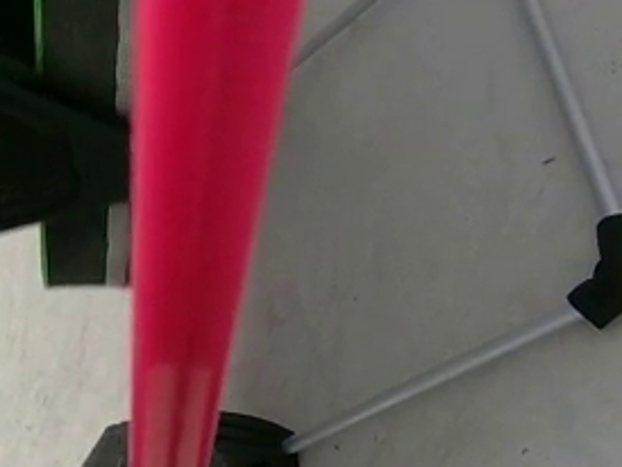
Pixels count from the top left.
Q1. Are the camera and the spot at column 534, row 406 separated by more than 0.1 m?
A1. yes

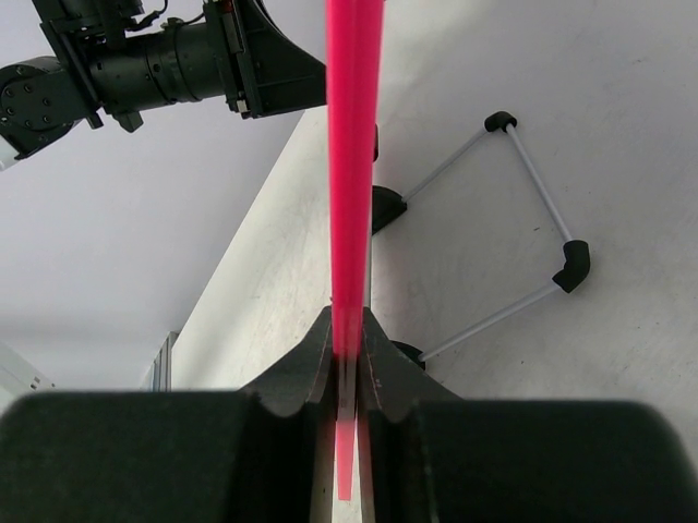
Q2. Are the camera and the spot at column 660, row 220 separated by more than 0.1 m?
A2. yes

